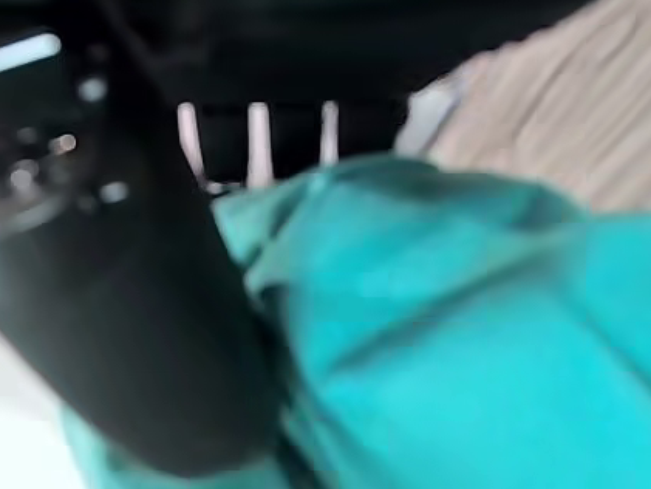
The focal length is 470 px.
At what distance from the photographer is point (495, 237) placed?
94mm

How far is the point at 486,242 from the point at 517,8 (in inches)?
1.71

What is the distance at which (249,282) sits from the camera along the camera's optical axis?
9.2cm

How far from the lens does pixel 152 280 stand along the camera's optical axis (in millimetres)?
59

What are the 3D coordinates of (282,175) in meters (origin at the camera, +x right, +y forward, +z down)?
(-0.013, 0.139, -0.021)

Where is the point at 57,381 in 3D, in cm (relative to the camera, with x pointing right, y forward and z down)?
(-3.7, 6.3, 1.9)

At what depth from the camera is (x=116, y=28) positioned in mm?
54

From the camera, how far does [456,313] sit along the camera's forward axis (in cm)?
8.8

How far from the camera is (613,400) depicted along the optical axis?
0.08 m

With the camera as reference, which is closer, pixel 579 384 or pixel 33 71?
pixel 33 71

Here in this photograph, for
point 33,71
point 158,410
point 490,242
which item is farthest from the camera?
point 490,242

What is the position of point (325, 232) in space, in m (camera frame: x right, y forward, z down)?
(0.000, 0.097, -0.002)

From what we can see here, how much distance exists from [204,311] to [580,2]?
6.9 centimetres

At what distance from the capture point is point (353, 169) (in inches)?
4.42

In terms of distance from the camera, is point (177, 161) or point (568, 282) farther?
point (568, 282)

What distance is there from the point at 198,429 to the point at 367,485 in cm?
3.1

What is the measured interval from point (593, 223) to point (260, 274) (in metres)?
0.07

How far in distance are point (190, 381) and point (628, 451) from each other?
6.9 cm

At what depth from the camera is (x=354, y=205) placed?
0.10 metres

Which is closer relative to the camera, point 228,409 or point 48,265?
point 48,265

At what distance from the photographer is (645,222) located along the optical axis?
0.315ft

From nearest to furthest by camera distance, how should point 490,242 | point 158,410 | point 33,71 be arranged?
point 33,71
point 158,410
point 490,242

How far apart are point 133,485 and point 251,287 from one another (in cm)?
4.1
